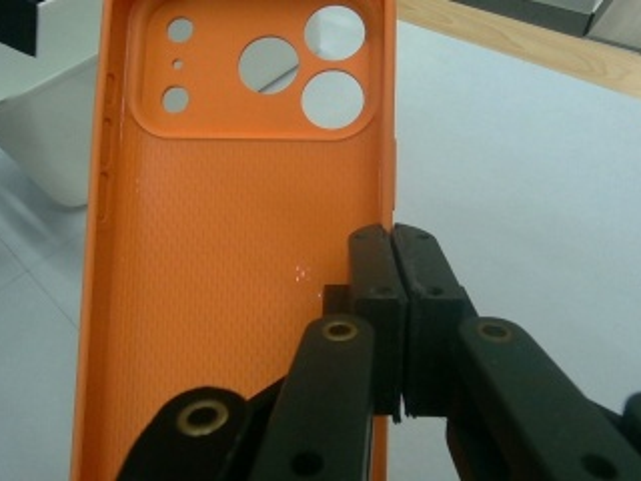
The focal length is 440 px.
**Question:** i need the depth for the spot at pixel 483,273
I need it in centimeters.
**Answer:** roughly 25.2 cm

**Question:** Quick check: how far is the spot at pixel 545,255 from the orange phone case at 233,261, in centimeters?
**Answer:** roughly 21.5 cm

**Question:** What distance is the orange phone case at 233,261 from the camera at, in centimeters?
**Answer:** roughly 10.7 cm

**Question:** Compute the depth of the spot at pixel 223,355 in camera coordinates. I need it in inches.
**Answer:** roughly 4.1 in

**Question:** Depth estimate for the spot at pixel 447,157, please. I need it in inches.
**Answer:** roughly 12.3 in

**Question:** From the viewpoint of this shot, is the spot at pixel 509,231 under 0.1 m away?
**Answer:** no

